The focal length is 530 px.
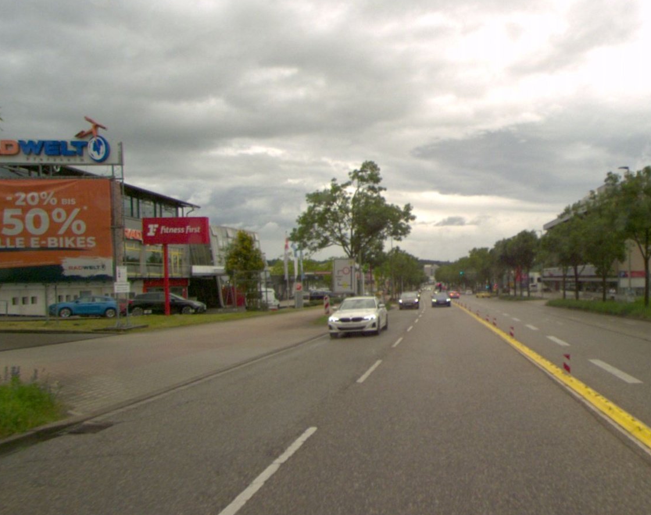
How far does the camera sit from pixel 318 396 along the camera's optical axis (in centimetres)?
878

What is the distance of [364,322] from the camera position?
19.1m

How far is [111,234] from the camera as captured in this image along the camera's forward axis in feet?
74.2

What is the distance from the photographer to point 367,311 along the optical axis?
19875 mm

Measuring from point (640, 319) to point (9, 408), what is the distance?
2701cm

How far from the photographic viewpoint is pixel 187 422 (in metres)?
7.82

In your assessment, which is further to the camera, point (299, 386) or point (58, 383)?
point (58, 383)

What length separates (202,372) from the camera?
12356mm

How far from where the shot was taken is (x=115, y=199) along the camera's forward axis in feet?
74.4

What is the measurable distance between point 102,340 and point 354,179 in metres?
18.4

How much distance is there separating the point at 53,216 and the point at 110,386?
13577mm

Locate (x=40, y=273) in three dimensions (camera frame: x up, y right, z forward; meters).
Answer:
(-0.74, -9.97, 22.63)

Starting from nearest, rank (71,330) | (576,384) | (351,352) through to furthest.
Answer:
(576,384), (351,352), (71,330)

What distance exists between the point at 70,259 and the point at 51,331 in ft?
8.97

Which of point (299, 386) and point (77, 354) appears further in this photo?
point (77, 354)

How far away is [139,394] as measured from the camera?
10.2 meters

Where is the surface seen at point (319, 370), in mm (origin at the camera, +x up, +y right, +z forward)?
(-2490, 11, 11776)

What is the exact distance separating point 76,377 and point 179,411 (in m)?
4.24

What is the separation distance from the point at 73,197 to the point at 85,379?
12448mm

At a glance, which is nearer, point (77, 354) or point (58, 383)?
point (58, 383)

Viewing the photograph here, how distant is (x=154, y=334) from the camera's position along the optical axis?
21.9 metres

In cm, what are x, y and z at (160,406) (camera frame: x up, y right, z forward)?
(-240, -247, 916)

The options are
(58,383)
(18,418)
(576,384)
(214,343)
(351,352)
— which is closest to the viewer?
(18,418)
